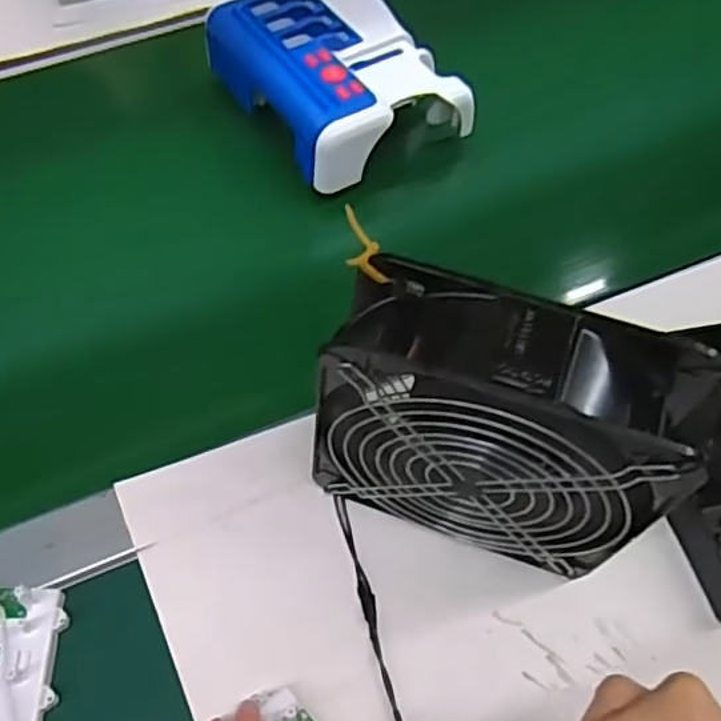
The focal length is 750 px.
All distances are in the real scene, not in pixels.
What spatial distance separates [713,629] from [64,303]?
61.1 cm

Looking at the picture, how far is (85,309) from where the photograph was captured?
2.415 ft

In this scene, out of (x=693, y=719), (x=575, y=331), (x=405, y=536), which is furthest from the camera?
(x=405, y=536)

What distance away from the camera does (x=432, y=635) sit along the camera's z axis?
38.2 centimetres

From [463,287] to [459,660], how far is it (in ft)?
0.63

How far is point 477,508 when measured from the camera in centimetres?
36.2

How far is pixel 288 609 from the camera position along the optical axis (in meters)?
0.38

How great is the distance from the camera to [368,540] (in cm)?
40.6

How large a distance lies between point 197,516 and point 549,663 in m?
0.20

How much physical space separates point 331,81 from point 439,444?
11.86 inches

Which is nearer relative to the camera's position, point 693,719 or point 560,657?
point 693,719

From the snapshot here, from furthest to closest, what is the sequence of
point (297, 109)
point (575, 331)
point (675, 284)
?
point (675, 284) > point (297, 109) > point (575, 331)

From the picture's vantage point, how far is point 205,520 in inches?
15.76

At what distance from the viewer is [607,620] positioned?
39.4 centimetres

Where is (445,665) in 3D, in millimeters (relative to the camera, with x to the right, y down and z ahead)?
(42, 155, 374)

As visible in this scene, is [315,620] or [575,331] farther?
[315,620]

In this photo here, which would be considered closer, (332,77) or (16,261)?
(332,77)

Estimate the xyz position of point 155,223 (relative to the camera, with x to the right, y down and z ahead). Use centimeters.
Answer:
(-21.0, -13.8, 75.2)

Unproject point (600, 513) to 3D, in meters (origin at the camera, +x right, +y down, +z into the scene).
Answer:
(0.100, 0.066, 0.326)

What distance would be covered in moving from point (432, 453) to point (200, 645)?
158mm

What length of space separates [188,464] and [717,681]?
29.4 cm

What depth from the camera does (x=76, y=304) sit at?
0.73 meters

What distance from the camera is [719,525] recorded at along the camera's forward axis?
0.42m
